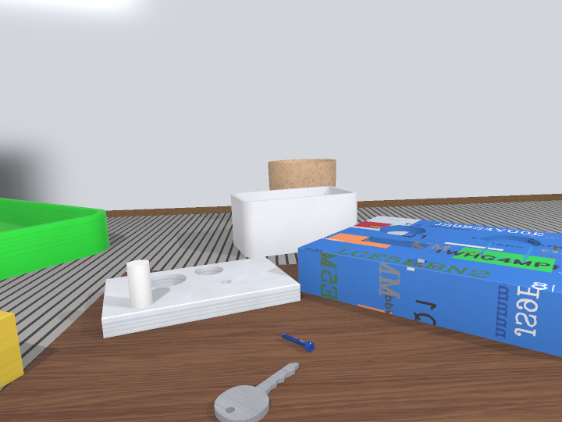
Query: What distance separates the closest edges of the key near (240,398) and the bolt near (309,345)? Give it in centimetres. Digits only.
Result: 1.4
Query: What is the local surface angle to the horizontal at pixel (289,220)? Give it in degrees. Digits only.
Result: 90
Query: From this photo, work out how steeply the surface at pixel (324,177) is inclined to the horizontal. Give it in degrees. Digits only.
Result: 89
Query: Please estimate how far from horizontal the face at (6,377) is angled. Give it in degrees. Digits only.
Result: 90
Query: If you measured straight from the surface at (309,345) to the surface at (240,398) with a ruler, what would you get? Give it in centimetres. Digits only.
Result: 5.5
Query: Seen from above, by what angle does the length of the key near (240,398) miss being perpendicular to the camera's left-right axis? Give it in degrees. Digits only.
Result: 41
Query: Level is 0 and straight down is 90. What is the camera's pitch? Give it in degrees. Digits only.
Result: 10
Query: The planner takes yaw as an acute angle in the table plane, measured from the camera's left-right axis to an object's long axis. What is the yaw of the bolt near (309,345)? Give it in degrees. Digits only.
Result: 43
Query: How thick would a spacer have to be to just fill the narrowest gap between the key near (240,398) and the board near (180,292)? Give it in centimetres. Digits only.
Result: 7.8
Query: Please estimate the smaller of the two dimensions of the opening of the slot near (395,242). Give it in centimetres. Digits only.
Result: 1.6
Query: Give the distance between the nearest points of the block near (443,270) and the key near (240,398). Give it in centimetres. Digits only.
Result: 8.7
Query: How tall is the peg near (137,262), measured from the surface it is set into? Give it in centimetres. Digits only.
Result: 2.8
